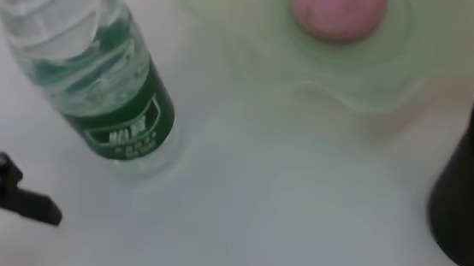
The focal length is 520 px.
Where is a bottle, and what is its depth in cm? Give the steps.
Position in the image: (103, 73)
Edge pixels: (42, 92), (143, 38)
Apparent size = √((143 − 42)² + (92 − 38)²) = 115 px
Actual size ≈ 5.6 cm
Distance = focal length × actual size ÷ apparent size = 520 × 5.6 ÷ 115 = 25.3 cm
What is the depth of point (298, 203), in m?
0.331
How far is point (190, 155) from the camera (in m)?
0.347
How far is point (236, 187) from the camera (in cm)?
33.7
